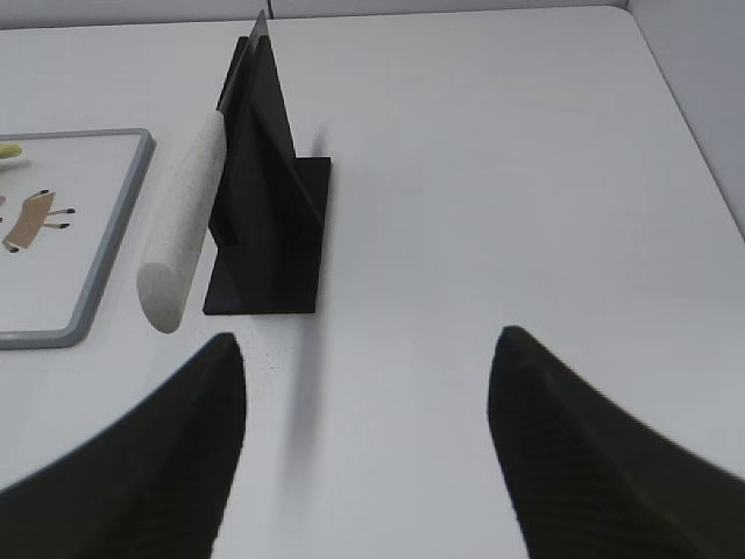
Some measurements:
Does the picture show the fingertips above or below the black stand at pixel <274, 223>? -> below
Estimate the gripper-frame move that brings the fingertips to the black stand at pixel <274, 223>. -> left 6.3 centimetres, down 7.2 centimetres and forward 28.0 centimetres
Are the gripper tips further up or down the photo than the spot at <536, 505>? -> up
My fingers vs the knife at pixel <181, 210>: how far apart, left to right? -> left 8.2 centimetres
